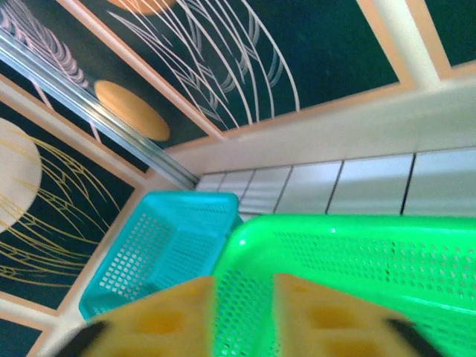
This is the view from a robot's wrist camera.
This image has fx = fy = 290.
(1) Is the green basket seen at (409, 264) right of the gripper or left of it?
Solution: right
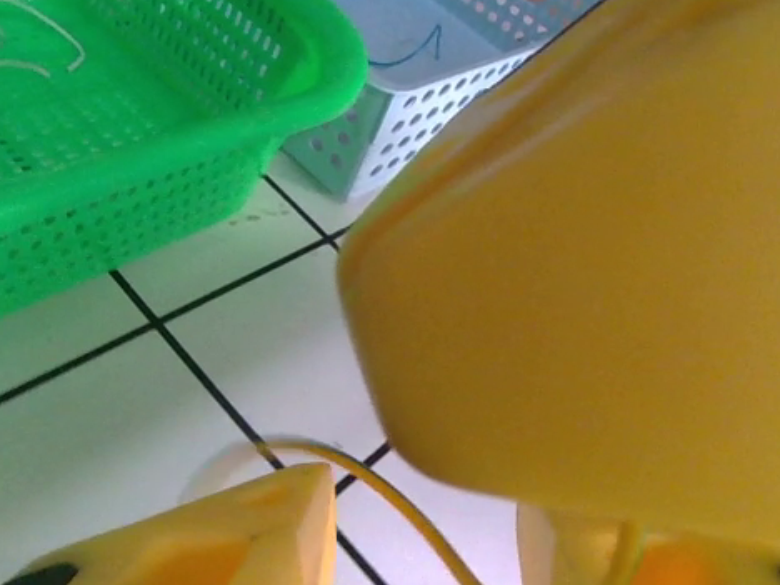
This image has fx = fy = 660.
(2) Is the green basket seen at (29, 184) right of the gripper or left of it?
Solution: left
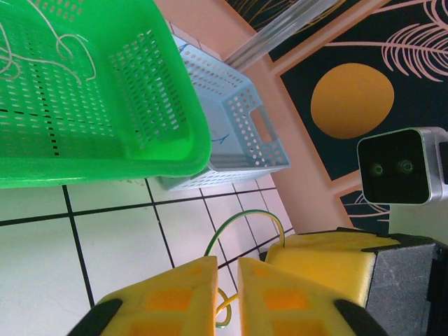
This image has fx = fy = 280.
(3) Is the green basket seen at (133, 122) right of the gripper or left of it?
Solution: left
